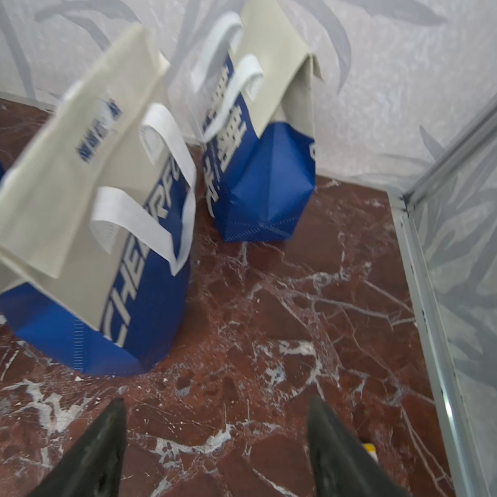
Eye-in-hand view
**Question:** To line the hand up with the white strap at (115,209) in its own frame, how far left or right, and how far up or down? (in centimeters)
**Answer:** 6 centimeters left / 3 centimeters up

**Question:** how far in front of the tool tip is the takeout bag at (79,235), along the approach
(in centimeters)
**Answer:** 8 centimeters

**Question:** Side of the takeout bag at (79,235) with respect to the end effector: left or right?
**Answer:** left

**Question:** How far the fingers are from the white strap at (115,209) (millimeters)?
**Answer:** 126 millimeters

